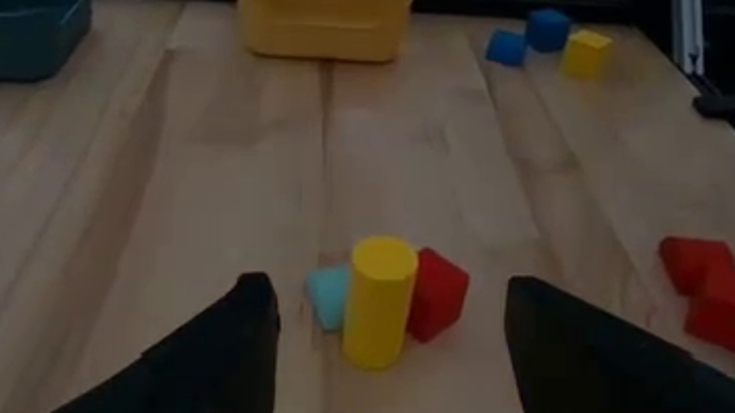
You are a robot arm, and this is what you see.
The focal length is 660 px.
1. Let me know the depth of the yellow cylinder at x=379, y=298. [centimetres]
28.4
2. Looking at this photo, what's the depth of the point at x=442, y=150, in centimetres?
46.9
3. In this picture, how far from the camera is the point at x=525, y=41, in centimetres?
59.3
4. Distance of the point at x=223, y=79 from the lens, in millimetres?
524
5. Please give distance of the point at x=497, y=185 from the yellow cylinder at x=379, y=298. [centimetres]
18.6
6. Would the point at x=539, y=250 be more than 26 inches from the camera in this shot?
no
